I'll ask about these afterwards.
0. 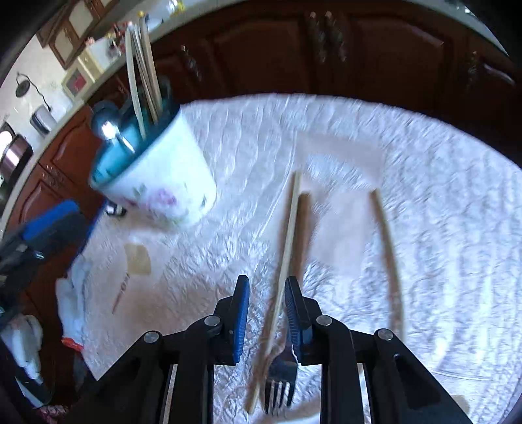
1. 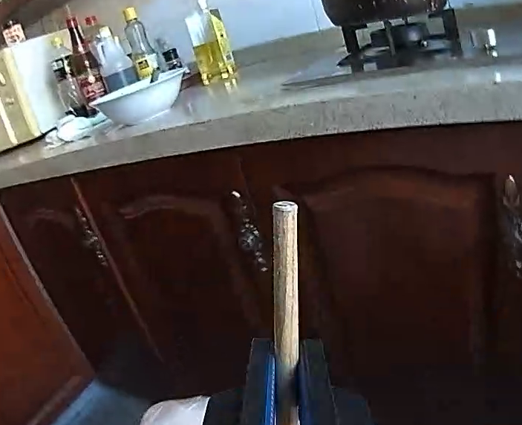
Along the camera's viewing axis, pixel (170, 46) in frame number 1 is 110 centimeters out.
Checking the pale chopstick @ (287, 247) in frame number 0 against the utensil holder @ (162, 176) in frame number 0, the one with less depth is the utensil holder.
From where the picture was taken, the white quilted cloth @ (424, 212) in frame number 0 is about 15 centimeters away.
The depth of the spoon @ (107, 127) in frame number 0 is 10 centimeters.
